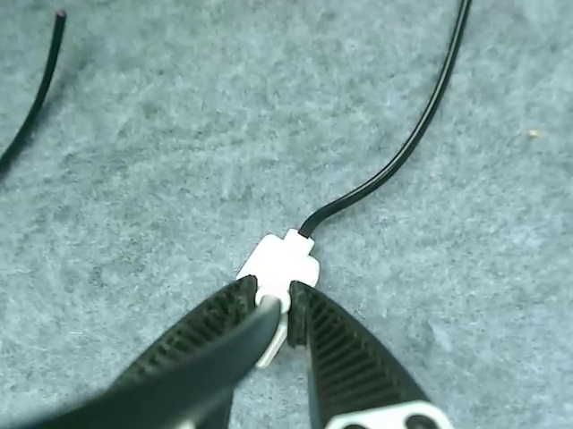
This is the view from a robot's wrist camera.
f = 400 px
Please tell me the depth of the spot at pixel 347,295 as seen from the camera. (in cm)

17.4 cm

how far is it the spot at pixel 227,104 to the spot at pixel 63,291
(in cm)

12.1 cm

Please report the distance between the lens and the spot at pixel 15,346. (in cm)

20.4 cm

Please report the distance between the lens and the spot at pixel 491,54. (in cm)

14.6 cm

